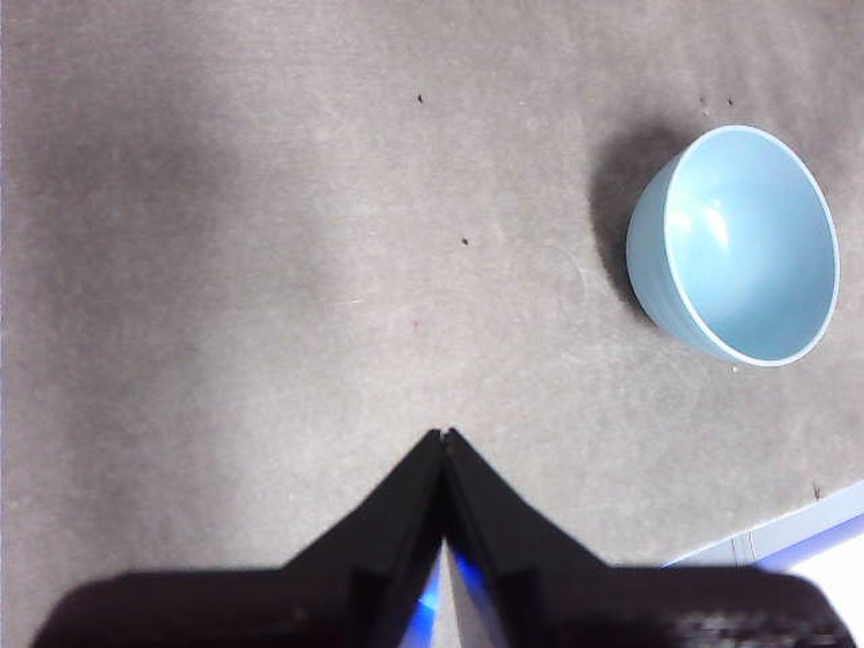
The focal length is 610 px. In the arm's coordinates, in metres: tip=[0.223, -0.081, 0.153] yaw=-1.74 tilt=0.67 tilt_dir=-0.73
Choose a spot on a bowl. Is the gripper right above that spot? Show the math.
Bowl: pixel (736, 243)
Spot straight below the gripper: (308, 458)
Error right in the picture: about 0.242 m
Error up in the picture: about 0.120 m
Picture right, in the arm's axes = (cos(yaw), sin(yaw)) = (cos(-1.74), sin(-1.74)) = (-0.168, -0.986)
Picture up, in the arm's axes = (-sin(yaw), cos(yaw)) = (0.986, -0.168)
Move = error right * picture right + error up * picture up = 0.242 * (-0.168, -0.986) + 0.120 * (0.986, -0.168) = (0.078, -0.259) m
Target = tip + move = (0.223, -0.081) + (0.078, -0.259) = (0.301, -0.340) m
Distance to move = sqrt(0.078^2 + (-0.259)^2) = 0.270 m
Lined up (within 0.02 m)? 0.270 >= 0.02, so no
